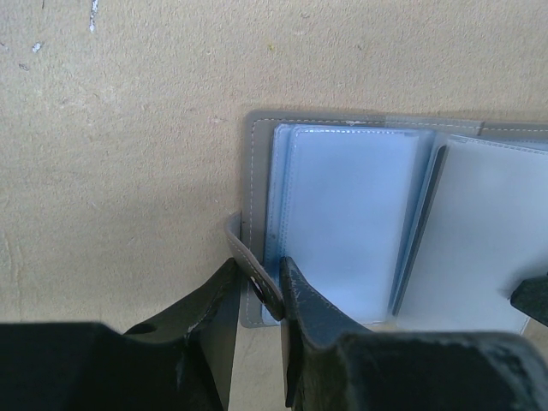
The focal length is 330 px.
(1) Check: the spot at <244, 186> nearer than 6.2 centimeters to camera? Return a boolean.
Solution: false
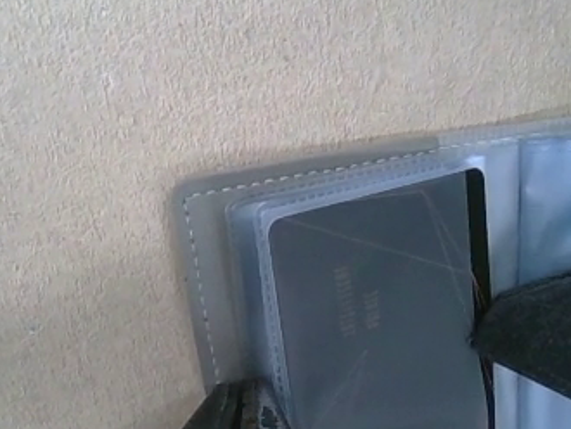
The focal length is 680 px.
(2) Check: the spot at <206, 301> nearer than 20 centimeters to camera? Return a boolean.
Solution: true
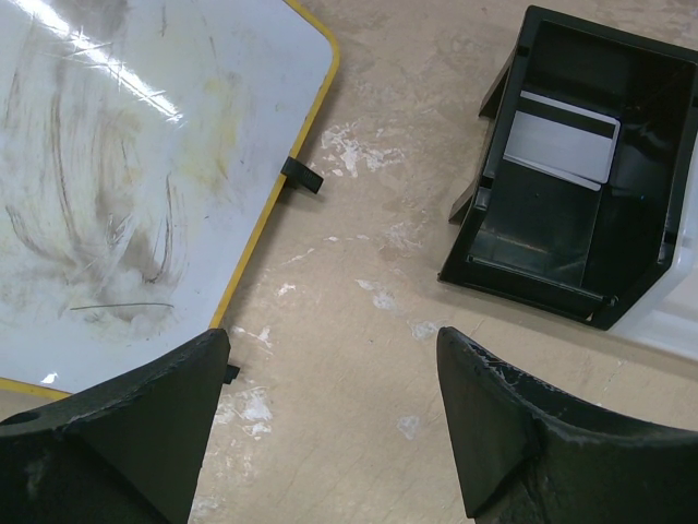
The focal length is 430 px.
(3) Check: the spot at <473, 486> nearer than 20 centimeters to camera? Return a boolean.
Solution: true
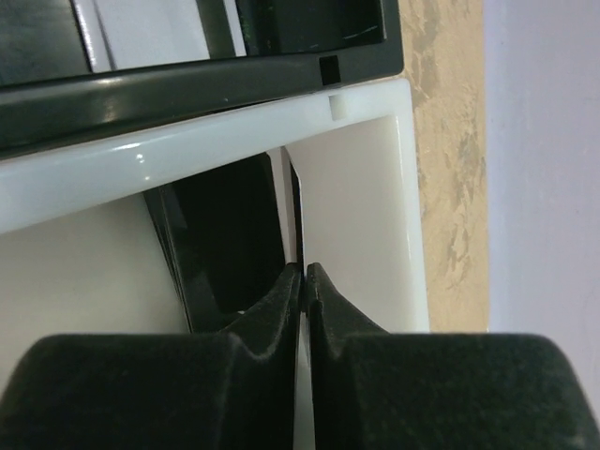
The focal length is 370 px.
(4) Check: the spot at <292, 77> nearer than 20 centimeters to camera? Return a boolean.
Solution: true
